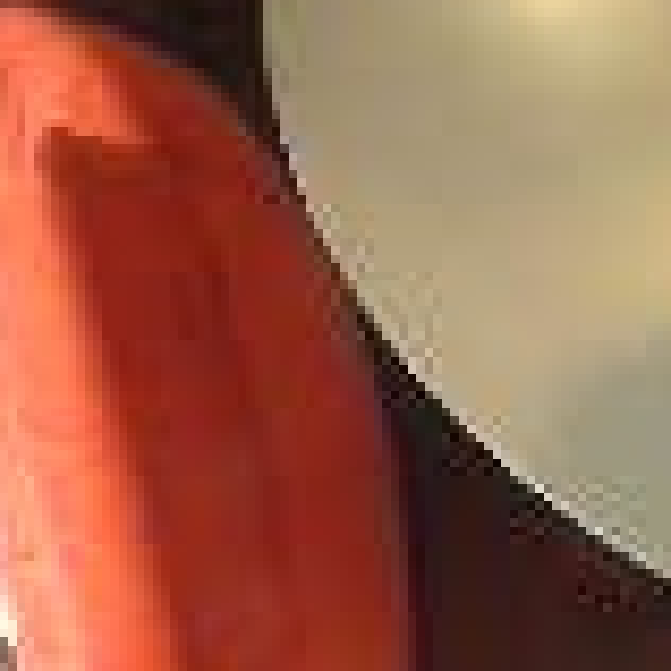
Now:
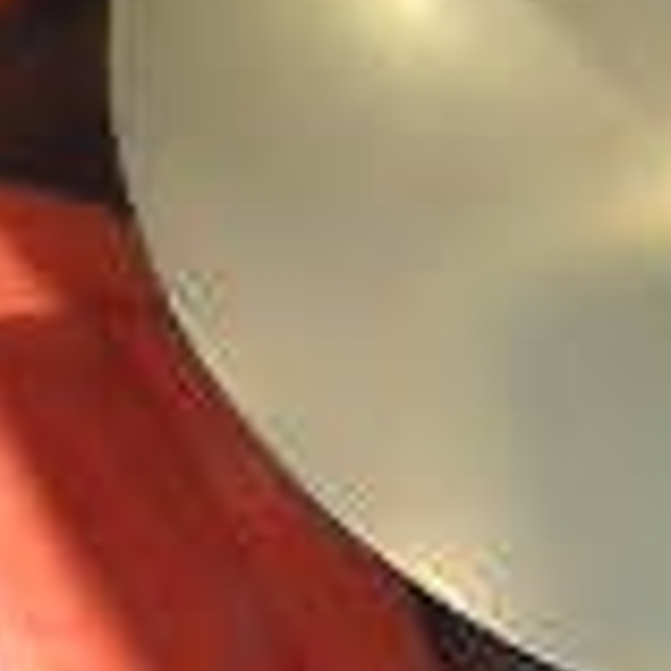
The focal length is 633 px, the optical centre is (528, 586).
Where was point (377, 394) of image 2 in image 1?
[442, 223]
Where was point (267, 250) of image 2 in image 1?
[379, 87]
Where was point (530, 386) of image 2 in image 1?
[579, 240]
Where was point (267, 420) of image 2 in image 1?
[336, 229]
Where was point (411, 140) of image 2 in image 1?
[529, 23]
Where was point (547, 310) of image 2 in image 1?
[610, 179]
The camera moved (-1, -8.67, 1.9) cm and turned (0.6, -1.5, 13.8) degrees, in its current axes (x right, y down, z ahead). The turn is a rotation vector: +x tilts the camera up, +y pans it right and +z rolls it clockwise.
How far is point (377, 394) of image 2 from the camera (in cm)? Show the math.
In image 1: (442, 223)
Lens distortion: too large to triangulate
Depth ≈ 31.0 cm
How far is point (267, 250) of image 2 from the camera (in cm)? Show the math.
In image 1: (379, 87)
Lens distortion: too large to triangulate
Depth ≈ 29.7 cm
